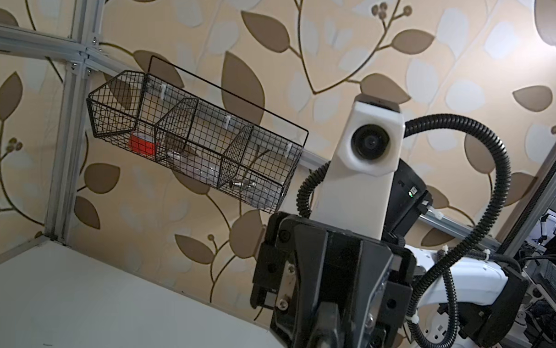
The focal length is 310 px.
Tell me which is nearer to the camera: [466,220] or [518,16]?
[518,16]

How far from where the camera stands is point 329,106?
68.0 centimetres

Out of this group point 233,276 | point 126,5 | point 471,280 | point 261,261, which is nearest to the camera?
point 261,261

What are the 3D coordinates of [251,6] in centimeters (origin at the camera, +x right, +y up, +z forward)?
(-4.5, 31.2, 67.4)

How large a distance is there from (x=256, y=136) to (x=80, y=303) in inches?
18.75

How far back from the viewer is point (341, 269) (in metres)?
0.181

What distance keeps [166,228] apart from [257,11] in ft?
1.718

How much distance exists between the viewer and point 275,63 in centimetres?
68.6

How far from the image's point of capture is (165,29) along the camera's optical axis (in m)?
0.716

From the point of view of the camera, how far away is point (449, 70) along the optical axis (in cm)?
61.9

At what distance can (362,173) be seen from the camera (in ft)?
0.608

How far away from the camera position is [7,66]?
0.626 m

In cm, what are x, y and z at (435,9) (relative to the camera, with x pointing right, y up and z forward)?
(31.6, 30.4, 60.4)

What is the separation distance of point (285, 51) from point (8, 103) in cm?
51.3

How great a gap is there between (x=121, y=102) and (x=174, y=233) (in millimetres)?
305

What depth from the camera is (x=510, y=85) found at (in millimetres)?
599

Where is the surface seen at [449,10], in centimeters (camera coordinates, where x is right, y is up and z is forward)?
(34.5, 30.2, 59.9)

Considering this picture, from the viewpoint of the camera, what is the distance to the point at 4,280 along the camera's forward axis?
0.661 metres

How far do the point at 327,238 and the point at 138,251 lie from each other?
0.790 metres

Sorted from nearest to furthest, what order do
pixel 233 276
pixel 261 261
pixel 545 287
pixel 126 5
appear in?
pixel 261 261 < pixel 545 287 < pixel 126 5 < pixel 233 276

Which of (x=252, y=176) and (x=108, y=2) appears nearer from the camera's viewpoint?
(x=252, y=176)

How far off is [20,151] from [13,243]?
0.204 m

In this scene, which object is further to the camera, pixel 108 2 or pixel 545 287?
pixel 108 2
